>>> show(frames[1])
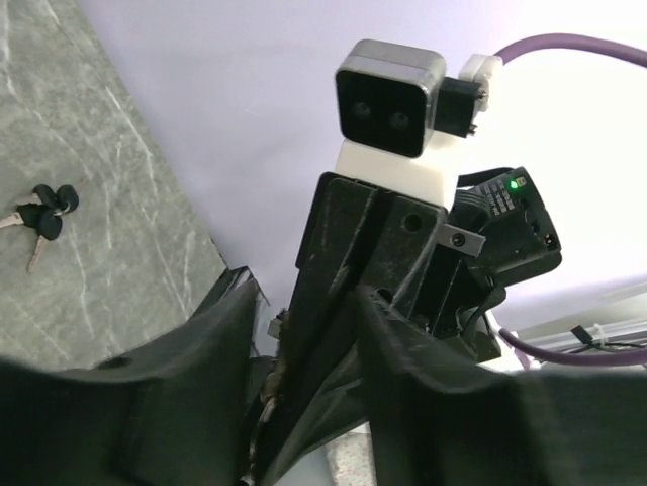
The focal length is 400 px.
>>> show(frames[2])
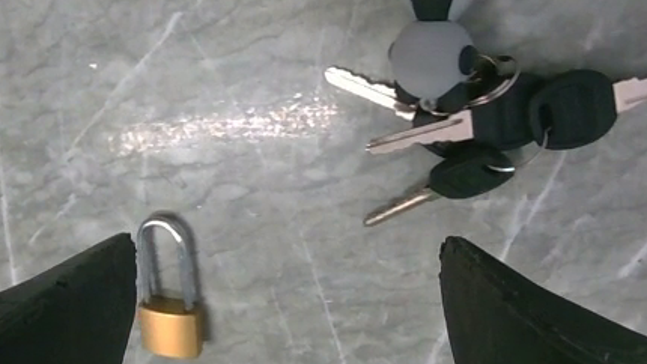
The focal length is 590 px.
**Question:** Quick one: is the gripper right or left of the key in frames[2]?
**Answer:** left

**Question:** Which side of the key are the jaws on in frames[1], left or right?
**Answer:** right

